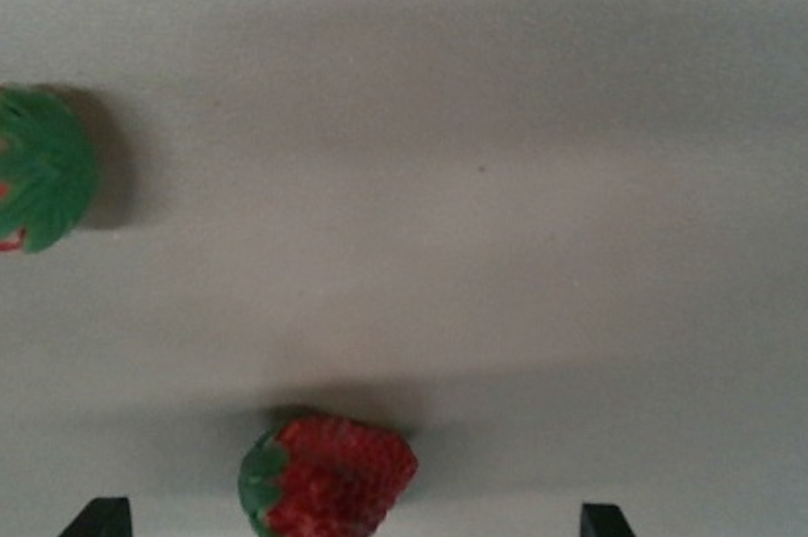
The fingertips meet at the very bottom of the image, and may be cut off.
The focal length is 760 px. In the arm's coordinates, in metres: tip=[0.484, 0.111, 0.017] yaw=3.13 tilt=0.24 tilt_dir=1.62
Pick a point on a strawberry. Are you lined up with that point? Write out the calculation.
Strawberry: pixel (322, 479)
Where the gripper would land: (362, 517)
Error right in the image ≈ -0.008 m
Error up in the image ≈ 0.008 m
Image right, in the arm's axes = (cos(yaw), sin(yaw)) = (cos(3.13), sin(3.13)) = (-1.000, 0.012)
Image up, in the arm's axes = (-sin(yaw), cos(yaw)) = (-0.012, -1.000)
Move = error right × image right + error up × image up = -0.008 × (-1.000, 0.012) + 0.008 × (-0.012, -1.000) = (0.008, -0.008) m
Goal = tip + move = (0.484, 0.111) + (0.008, -0.008) = (0.492, 0.103) m
Length of the move = √(0.008² + (-0.008)²) = 0.011 m
Lined up (within 0.02 m)? 0.011 < 0.02, so yes
